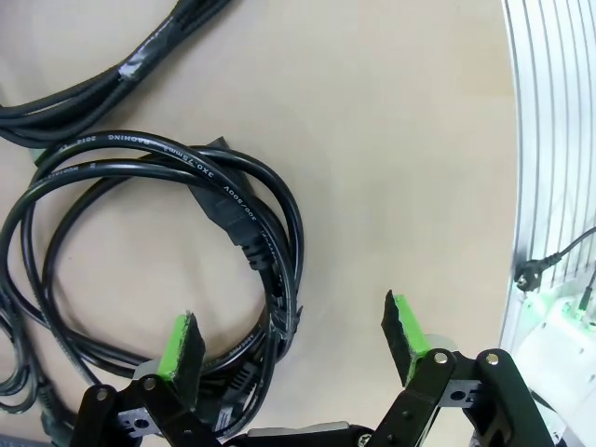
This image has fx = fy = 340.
<question>How far back from the lens is the point at (493, 276)?</question>
<answer>18.6cm.</answer>
<question>How far back from the lens is the point at (248, 245)?</question>
<answer>14.2cm.</answer>
<question>How far back from the lens is the point at (509, 239)?</question>
<answer>17.9cm.</answer>
<question>How far back from the lens is the point at (377, 372)?</question>
<answer>20.0cm.</answer>
